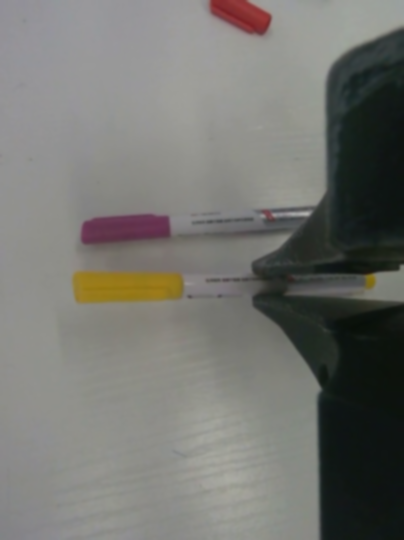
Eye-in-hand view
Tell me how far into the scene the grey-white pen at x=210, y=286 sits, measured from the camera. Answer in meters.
0.131 m or so.

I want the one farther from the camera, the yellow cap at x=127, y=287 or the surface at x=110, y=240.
The surface at x=110, y=240 is deeper.

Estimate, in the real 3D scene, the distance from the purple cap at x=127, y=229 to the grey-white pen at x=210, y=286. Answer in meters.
I get 0.052 m.

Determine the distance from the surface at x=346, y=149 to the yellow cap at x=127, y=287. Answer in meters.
approx 0.093 m

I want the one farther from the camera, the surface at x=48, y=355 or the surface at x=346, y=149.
That would be the surface at x=48, y=355.

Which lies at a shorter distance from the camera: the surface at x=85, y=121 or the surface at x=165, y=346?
The surface at x=165, y=346 is the nearer one.

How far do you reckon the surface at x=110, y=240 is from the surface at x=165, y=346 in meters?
Approximately 0.057 m.

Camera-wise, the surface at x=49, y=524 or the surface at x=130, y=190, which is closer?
The surface at x=49, y=524, it seems.

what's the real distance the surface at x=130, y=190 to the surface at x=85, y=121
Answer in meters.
Roughly 0.049 m.

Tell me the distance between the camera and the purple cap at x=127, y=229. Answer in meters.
The camera is 0.155 m from the purple cap at x=127, y=229.

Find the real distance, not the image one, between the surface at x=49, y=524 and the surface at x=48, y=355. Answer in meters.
They're about 0.066 m apart.

